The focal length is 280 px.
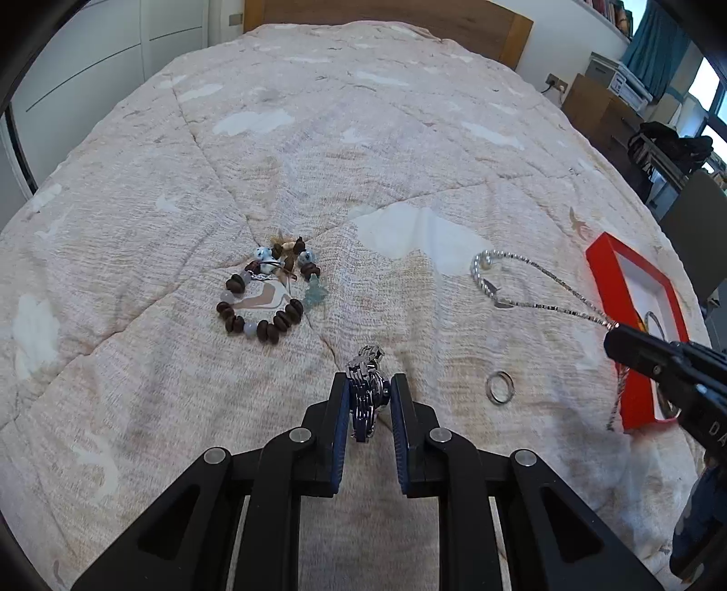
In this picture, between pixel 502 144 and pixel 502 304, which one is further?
pixel 502 144

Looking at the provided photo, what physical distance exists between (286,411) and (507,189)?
302mm

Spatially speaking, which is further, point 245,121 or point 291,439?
point 245,121

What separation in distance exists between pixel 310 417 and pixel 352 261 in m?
0.110

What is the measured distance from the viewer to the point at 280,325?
0.471 feet

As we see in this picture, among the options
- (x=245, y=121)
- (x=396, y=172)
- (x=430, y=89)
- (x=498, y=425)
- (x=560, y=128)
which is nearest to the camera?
(x=498, y=425)

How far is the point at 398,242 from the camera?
7.45 inches

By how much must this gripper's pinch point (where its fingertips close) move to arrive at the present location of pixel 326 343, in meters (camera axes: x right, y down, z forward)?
(-0.023, -0.016, 0.018)

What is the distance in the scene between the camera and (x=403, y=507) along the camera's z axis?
11.9 cm

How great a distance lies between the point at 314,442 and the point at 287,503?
0.024m

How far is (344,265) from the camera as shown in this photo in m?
0.174

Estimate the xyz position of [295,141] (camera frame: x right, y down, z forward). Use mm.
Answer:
(-75, -170, 239)

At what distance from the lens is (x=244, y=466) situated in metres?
0.066

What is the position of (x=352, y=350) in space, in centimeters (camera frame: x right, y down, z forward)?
(-0.9, 2.2, 14.9)

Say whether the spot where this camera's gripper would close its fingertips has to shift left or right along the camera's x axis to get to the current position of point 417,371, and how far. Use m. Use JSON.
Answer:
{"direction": "right", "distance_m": 0.026}

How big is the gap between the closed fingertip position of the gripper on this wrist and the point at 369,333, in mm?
33

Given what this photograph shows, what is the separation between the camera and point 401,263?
18.0 centimetres

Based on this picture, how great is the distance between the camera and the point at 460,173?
0.850ft

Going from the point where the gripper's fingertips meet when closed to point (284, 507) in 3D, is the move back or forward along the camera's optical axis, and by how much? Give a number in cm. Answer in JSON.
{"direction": "back", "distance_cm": 8.1}

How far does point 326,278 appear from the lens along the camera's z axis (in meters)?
0.167

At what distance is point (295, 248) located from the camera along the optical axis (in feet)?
0.557

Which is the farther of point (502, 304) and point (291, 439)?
point (502, 304)

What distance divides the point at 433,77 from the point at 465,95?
0.420 feet

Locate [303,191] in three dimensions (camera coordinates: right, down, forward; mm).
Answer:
(-52, -93, 203)

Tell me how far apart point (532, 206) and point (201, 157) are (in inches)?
14.08

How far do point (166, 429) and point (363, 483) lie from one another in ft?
0.357

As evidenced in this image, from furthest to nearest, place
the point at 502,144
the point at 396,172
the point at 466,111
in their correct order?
the point at 466,111
the point at 502,144
the point at 396,172
